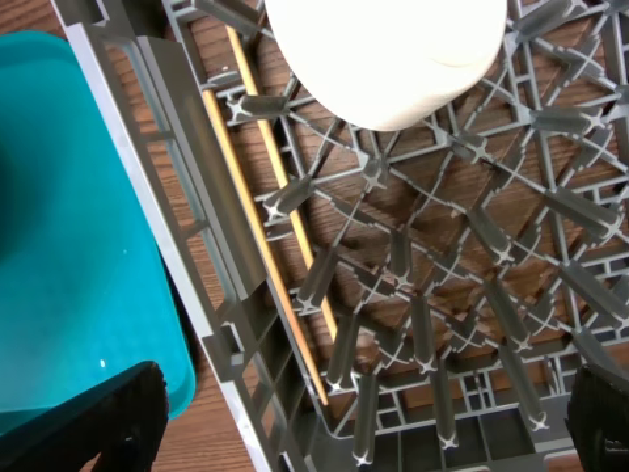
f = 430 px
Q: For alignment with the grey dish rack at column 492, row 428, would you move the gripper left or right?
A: Easy: right.
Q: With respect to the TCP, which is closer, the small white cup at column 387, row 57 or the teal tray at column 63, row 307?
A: Go with the small white cup.
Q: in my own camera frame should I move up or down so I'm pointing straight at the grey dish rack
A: Nudge it down.
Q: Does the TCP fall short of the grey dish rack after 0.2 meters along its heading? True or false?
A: false
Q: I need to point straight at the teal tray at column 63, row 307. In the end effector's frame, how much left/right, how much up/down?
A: It's 0.251 meters to the left and 0.127 meters down in the gripper's frame.
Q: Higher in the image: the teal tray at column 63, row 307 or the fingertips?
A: The teal tray at column 63, row 307 is higher in the image.
